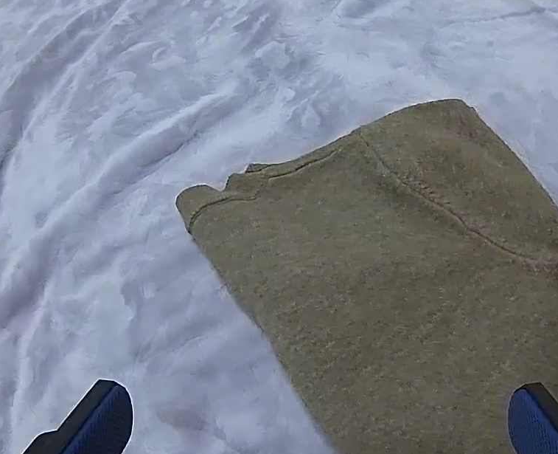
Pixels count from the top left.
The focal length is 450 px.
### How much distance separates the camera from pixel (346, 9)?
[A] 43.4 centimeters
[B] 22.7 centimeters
A

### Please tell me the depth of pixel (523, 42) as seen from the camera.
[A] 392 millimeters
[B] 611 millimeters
A

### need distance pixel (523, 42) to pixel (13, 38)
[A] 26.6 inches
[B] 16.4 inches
A

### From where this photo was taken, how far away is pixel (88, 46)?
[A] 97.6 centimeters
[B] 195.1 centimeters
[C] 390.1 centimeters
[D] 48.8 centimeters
D

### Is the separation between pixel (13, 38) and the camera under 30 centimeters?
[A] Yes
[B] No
B

